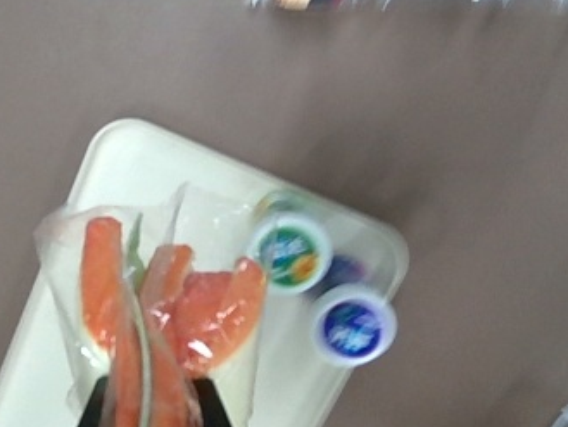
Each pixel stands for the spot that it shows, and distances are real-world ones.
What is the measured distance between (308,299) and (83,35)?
27.6 cm

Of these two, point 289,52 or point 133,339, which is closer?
point 133,339

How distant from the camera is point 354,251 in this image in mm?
541

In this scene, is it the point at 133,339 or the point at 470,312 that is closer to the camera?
the point at 133,339

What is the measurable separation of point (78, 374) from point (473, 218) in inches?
17.13

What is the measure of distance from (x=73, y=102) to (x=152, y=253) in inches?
13.67

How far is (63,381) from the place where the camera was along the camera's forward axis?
0.567 m

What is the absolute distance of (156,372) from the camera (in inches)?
5.60

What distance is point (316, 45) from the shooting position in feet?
1.631

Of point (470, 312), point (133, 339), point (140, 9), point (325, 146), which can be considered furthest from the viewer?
point (470, 312)

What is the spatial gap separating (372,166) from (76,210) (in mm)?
237

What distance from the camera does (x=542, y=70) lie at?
509 millimetres

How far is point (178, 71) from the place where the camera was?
498mm

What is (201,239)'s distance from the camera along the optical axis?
0.535m

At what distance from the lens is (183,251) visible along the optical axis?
185 mm

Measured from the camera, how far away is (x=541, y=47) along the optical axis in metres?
0.504

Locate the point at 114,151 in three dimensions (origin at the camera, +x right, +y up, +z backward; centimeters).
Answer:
(-13.3, 4.9, -51.2)

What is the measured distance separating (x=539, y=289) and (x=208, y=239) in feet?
0.880

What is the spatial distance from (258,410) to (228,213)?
180mm

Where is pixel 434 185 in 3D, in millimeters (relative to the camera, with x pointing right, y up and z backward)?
(115, 22, -532)

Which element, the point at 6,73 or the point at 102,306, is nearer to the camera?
the point at 102,306

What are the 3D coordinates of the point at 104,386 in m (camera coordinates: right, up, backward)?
(-0.039, -0.037, -0.142)

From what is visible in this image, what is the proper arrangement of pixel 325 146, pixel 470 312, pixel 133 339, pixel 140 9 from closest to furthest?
1. pixel 133 339
2. pixel 140 9
3. pixel 325 146
4. pixel 470 312
